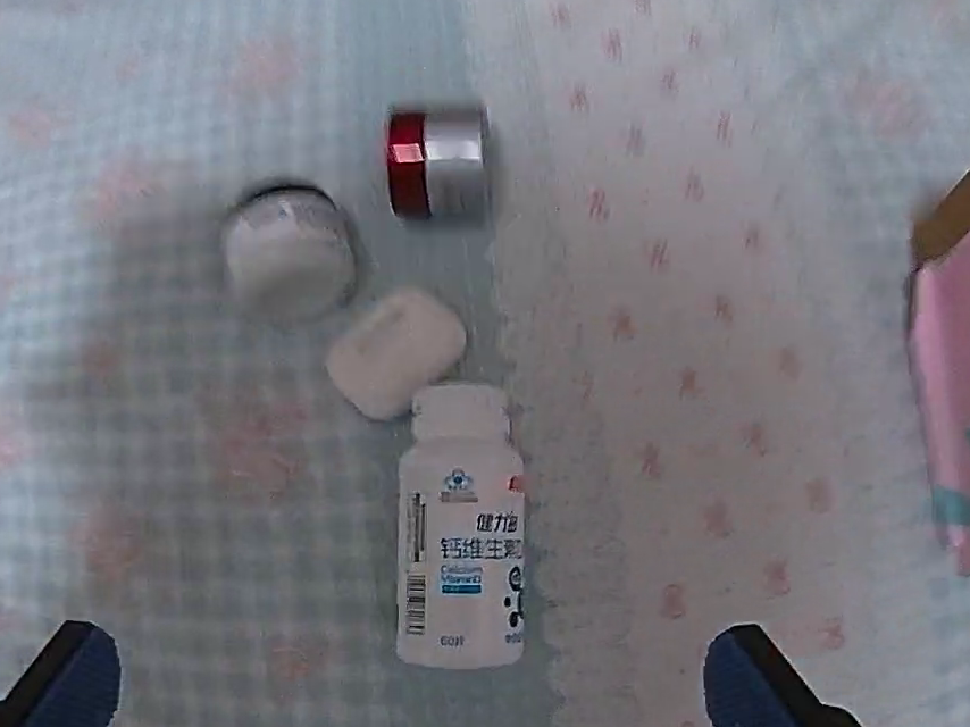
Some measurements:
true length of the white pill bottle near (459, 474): 104 mm
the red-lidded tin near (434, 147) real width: 40 mm
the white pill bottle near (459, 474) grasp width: 44 mm
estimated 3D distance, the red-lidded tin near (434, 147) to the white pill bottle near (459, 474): 128 mm
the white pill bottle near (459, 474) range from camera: 243 mm
